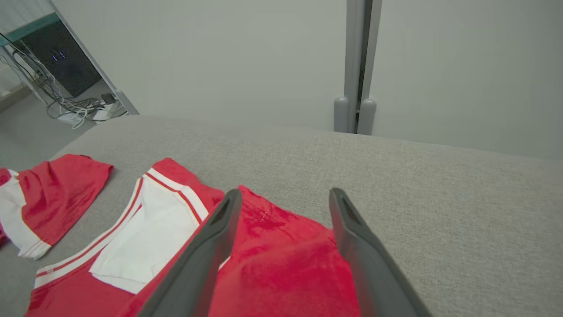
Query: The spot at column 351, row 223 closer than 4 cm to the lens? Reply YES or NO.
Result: NO
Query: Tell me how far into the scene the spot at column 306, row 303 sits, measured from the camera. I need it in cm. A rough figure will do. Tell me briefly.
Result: About 17 cm from the camera.
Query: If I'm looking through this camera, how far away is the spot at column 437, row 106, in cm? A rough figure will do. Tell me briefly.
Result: About 51 cm from the camera.
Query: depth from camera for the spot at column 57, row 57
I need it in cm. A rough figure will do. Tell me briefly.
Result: 144 cm from the camera.
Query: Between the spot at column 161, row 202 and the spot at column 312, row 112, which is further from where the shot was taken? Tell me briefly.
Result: The spot at column 312, row 112 sits farther back.
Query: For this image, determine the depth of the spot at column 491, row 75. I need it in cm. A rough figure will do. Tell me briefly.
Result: It's 42 cm away.
